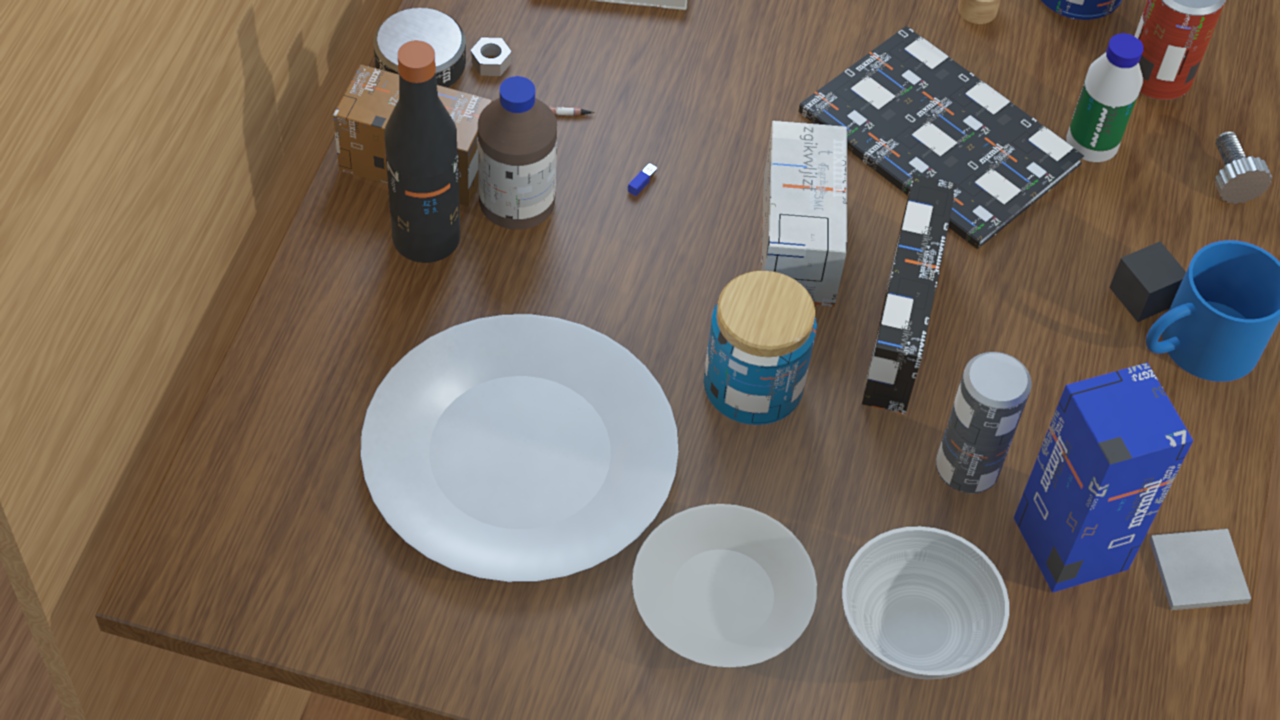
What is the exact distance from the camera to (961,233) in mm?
1832

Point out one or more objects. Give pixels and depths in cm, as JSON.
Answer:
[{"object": "plate", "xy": [519, 447], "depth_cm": 167.9}, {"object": "box", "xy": [909, 295], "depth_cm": 168.7}]

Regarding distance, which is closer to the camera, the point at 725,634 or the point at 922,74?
the point at 725,634

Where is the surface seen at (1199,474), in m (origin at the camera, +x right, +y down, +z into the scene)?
(0.465, 0.095, 1.703)

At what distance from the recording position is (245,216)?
1.801 metres

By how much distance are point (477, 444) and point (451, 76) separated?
0.397m

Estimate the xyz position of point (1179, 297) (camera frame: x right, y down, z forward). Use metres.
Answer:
(0.458, -0.053, 1.737)

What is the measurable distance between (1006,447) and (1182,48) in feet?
1.578

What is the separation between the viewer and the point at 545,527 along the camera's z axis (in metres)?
1.637

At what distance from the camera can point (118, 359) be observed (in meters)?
1.592

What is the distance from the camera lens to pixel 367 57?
2042mm

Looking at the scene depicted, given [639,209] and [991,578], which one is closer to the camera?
[991,578]

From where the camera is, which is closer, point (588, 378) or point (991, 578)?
point (991, 578)

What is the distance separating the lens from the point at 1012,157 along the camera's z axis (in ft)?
6.163

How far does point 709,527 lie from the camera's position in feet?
5.363

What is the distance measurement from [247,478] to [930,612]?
1.827 ft

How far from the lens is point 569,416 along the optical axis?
5.576ft

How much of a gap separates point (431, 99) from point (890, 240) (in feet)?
1.459
